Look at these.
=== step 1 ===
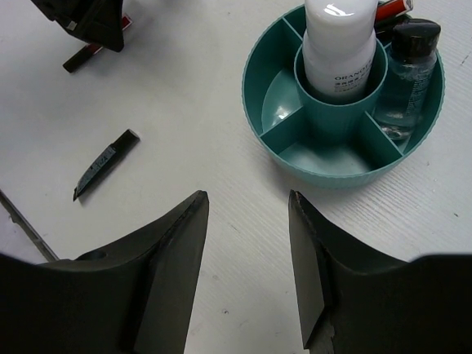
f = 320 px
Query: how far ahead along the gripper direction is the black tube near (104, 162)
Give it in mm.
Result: 139
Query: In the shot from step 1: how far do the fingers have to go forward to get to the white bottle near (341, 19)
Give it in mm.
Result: 67
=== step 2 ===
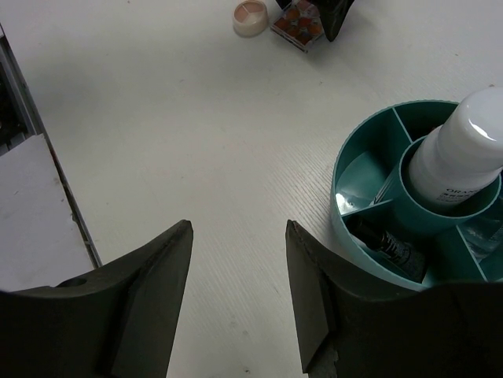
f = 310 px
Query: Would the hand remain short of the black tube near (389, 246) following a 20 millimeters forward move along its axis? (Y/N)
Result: Y
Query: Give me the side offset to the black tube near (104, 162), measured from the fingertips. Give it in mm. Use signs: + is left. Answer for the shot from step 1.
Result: 167
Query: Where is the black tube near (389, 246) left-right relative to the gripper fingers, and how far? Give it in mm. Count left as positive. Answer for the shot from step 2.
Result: -111
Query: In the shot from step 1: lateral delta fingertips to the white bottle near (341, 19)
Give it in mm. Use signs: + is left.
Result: -44
